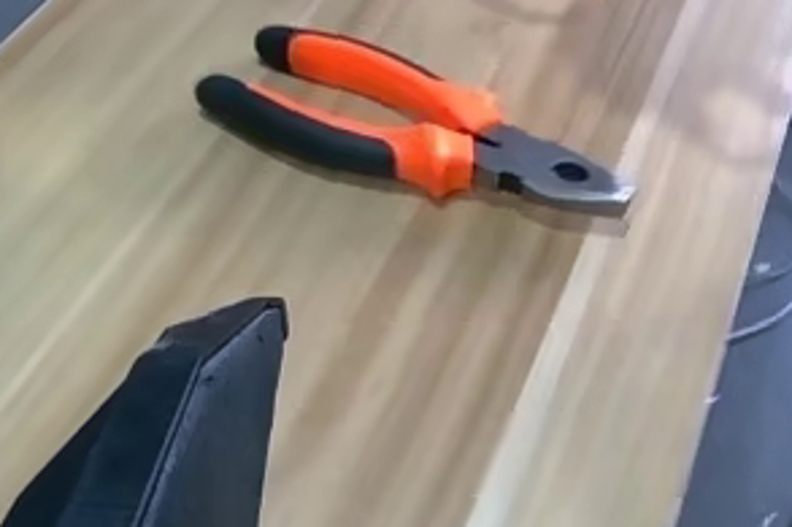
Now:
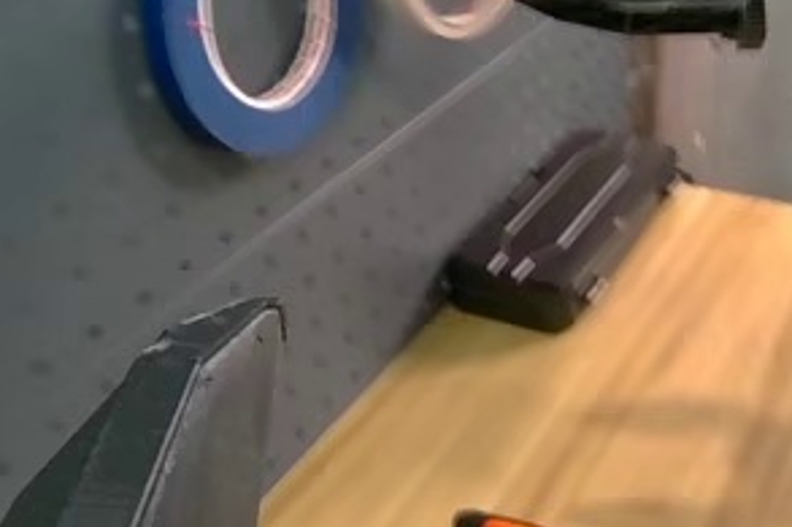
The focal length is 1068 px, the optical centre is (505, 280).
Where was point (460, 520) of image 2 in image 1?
[264, 38]
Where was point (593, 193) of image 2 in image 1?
out of view
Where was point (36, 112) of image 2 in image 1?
out of view
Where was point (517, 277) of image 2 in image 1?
out of view
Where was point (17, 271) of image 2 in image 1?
out of view
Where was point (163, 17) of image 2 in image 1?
out of view
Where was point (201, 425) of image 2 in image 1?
on the gripper
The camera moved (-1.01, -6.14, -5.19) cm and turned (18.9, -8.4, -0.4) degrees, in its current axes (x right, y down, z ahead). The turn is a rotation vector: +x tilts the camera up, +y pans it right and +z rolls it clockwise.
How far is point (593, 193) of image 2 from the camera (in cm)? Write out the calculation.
Match in image 1: out of view, so can't triangulate
Depth by eye ≈ 68.0 cm
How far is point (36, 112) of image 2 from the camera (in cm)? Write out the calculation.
Match in image 1: out of view, so can't triangulate
Depth by eye ≈ 33.7 cm
